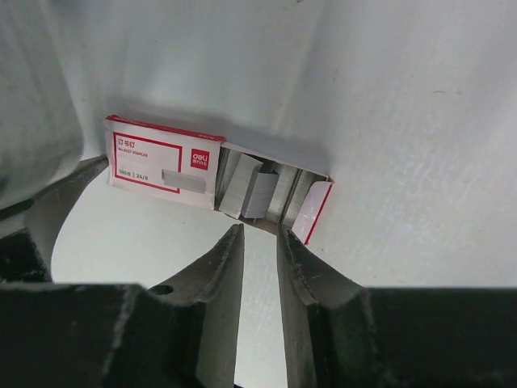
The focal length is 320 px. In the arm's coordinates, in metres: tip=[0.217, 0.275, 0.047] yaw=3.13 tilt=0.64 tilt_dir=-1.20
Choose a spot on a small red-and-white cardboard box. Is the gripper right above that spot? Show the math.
Small red-and-white cardboard box: at (164, 162)
Spot straight below the gripper: (271, 216)
Offset right in the image ≈ -0.058 m
Offset up in the image ≈ 0.028 m
Image right, in the arm's axes = (cos(yaw), sin(yaw)) = (cos(3.13), sin(3.13)) = (-1.000, 0.012)
Image up, in the arm's axes = (-sin(yaw), cos(yaw)) = (-0.012, -1.000)
Move = offset right * image right + offset up * image up = -0.058 * (-1.000, 0.012) + 0.028 * (-0.012, -1.000) = (0.058, -0.029) m
New position = tip + move = (0.217, 0.275) + (0.058, -0.029) = (0.275, 0.246) m
Length of the move = sqrt(0.058^2 + (-0.029)^2) = 0.065 m
Lined up (within 0.02 m)? 0.065 >= 0.02, so no
